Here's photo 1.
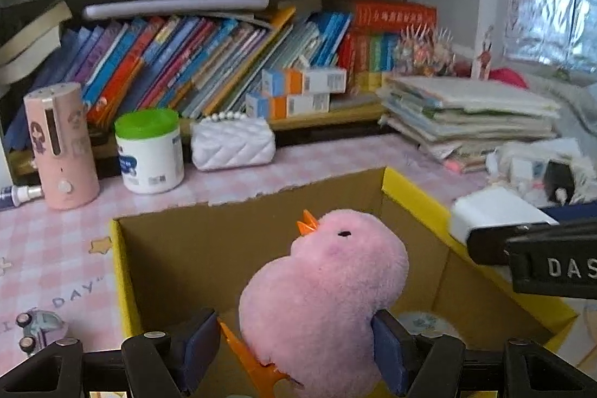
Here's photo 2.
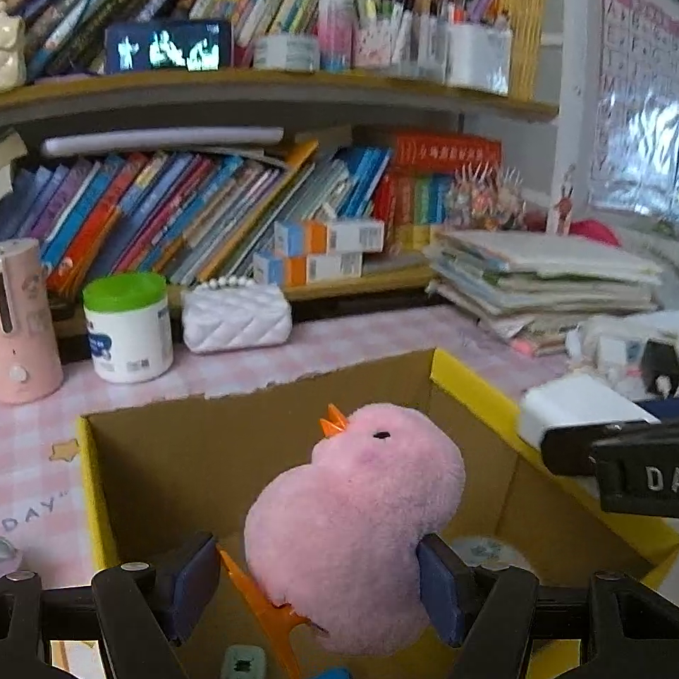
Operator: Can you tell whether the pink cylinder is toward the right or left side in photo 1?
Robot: left
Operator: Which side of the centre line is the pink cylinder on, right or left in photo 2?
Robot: left
